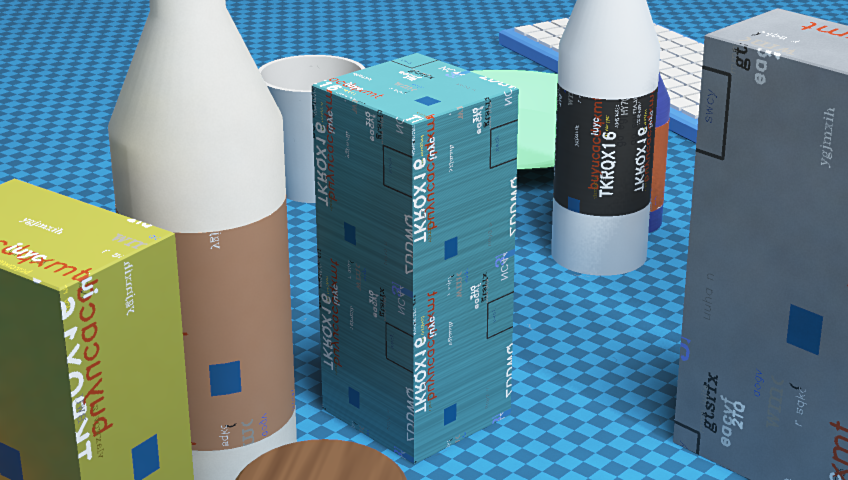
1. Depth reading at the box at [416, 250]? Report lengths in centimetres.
Around 72.9 cm.
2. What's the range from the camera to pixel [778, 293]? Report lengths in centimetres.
Around 71.7 cm.
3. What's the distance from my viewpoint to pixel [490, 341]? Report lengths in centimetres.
Around 78.8 cm.
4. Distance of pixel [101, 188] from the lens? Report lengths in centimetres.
Around 108.8 cm.
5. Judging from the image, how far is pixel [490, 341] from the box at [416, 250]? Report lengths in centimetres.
Around 8.4 cm.
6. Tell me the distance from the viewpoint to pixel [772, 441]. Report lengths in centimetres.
Around 74.7 cm.
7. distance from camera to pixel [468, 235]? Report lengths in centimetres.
Around 75.1 cm.
